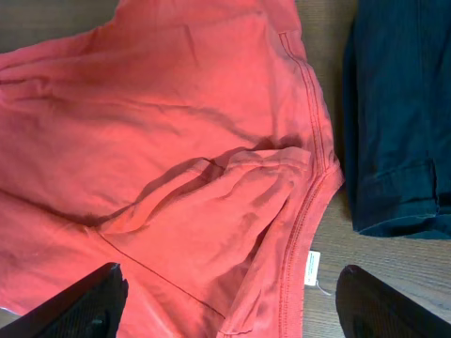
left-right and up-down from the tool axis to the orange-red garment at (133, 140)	10.9cm to the left, 4.1cm down
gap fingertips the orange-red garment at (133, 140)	27.5cm
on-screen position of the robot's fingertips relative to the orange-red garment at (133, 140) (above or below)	below
